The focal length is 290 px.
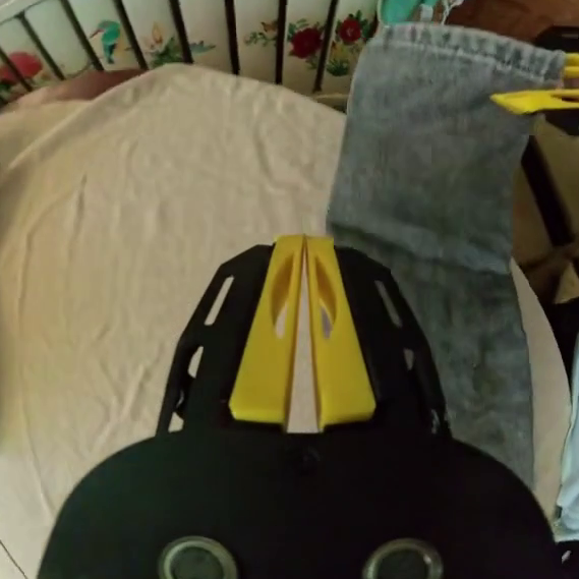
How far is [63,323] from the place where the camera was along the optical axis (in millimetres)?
256

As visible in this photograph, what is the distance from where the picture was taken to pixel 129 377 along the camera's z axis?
254 millimetres

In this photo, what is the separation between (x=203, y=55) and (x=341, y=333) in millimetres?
909

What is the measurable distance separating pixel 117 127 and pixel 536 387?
0.620 m

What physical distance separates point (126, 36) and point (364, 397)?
93.9 centimetres

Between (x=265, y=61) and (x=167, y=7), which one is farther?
(x=265, y=61)

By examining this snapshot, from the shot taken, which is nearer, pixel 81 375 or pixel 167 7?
pixel 81 375

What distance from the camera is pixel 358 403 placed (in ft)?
0.220

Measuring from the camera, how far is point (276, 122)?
0.294m

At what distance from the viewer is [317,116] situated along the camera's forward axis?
0.299m

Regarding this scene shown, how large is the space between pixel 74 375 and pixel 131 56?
835 mm

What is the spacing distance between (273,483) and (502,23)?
153.5cm

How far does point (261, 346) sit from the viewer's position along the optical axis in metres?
0.079

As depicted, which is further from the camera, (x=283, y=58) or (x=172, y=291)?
(x=283, y=58)

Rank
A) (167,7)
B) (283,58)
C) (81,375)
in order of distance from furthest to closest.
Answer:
(283,58)
(167,7)
(81,375)

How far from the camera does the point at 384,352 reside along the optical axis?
7.7 centimetres

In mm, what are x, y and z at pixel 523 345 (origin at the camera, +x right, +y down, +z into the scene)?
(260, 74, 256)

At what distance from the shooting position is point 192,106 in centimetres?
29.1

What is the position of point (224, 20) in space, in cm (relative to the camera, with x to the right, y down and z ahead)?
(-19.1, -69.9, 53.1)

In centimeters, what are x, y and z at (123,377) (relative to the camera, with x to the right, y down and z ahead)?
(-16.3, 9.1, 25.4)

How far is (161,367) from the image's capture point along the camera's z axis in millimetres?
258

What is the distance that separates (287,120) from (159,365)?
0.981 ft

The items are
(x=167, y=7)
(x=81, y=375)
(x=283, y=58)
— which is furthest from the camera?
(x=283, y=58)
